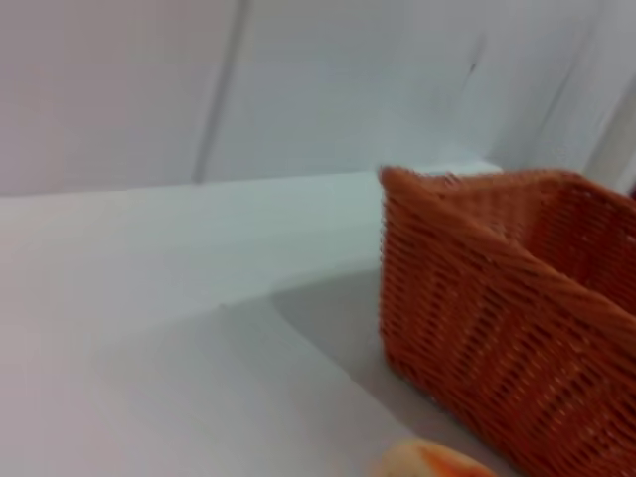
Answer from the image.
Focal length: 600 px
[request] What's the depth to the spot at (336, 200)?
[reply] 74.5 cm
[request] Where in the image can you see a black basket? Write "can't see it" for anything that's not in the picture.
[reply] can't see it
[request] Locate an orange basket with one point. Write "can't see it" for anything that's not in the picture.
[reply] (507, 329)
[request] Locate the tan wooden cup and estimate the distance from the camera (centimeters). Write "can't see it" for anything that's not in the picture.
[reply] can't see it
